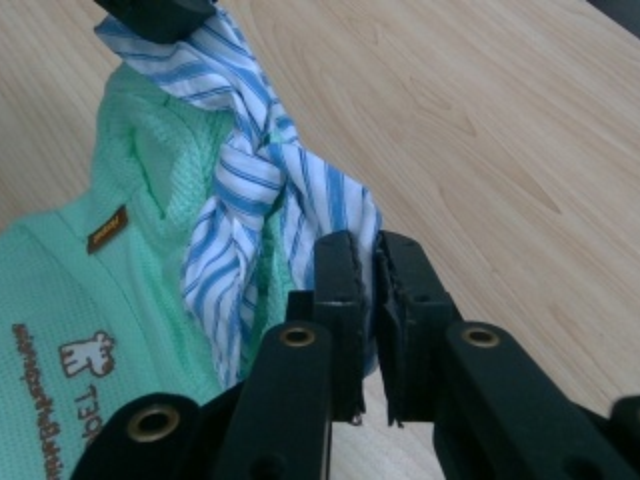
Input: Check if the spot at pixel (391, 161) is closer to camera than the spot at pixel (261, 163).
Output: nope
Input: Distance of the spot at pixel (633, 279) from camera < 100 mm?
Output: nope
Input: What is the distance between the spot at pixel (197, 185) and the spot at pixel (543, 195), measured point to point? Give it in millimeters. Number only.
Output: 218
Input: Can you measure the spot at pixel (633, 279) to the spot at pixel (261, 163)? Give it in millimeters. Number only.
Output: 243
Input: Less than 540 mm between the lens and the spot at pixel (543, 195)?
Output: yep
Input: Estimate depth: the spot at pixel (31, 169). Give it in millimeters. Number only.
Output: 245
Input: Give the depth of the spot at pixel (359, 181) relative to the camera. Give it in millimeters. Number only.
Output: 258
